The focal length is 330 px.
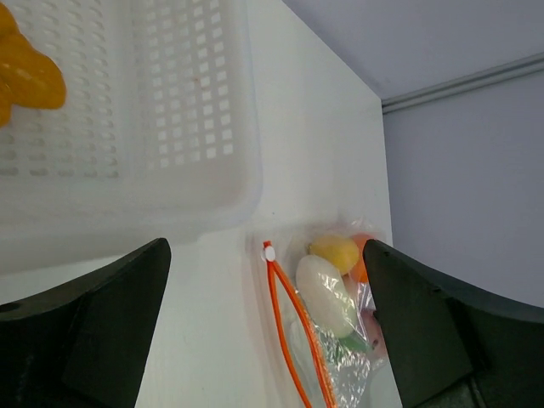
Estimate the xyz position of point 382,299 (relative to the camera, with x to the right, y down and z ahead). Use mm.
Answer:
(43, 36, 129)

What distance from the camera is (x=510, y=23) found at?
1.838 ft

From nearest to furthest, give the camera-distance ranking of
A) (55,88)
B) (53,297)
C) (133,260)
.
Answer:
1. (53,297)
2. (133,260)
3. (55,88)

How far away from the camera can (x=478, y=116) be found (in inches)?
29.35

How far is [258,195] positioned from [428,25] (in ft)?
1.74

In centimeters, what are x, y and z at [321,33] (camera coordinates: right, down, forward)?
(8.4, -30.0, 56.9)

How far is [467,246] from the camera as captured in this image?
740 millimetres

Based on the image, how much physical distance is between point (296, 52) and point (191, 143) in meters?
0.33

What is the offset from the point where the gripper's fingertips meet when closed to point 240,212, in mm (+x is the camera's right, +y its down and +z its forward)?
(-19, -16, 61)

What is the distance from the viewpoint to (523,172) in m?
0.69

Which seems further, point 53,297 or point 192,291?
point 192,291

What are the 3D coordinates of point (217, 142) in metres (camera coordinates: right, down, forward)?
(-0.039, -0.045, 0.230)

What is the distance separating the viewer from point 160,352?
266 mm

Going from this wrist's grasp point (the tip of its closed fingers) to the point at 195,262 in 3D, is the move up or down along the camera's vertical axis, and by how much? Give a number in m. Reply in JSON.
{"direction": "down", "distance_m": 0.031}

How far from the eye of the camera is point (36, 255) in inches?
4.86

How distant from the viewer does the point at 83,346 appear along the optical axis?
8.1 cm

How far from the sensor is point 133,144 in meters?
0.27

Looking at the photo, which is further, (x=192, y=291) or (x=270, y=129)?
(x=270, y=129)

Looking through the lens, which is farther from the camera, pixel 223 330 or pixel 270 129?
pixel 270 129

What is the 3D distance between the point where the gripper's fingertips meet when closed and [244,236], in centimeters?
21.5

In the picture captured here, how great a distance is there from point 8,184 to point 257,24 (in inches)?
13.72

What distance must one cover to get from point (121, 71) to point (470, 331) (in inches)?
11.20

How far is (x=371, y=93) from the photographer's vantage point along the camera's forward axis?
762 millimetres

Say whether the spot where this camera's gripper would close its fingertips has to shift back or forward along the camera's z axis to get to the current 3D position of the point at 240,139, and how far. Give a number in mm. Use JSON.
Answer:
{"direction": "forward", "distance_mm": 74}

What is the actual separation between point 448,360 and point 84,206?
0.772ft

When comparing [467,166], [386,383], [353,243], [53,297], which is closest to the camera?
[53,297]

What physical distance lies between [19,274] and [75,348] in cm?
16.2
